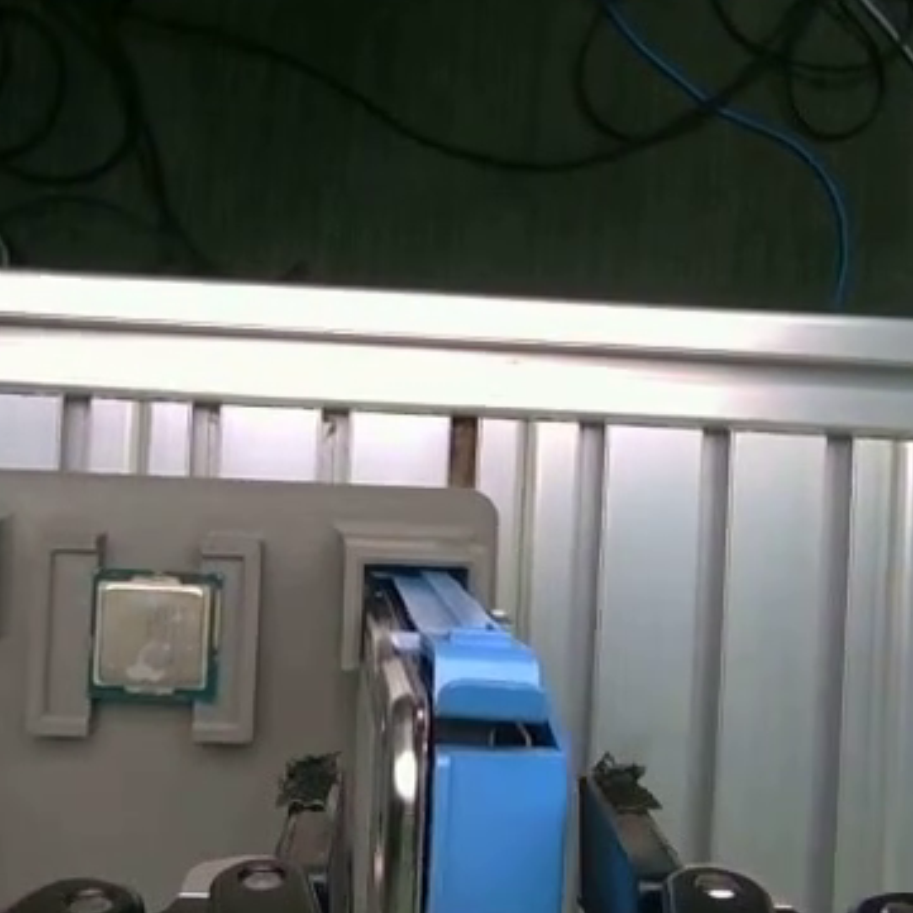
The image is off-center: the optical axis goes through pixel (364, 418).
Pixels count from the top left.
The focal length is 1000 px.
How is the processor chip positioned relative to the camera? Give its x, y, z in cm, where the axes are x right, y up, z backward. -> -6.1, -5.6, -28.8
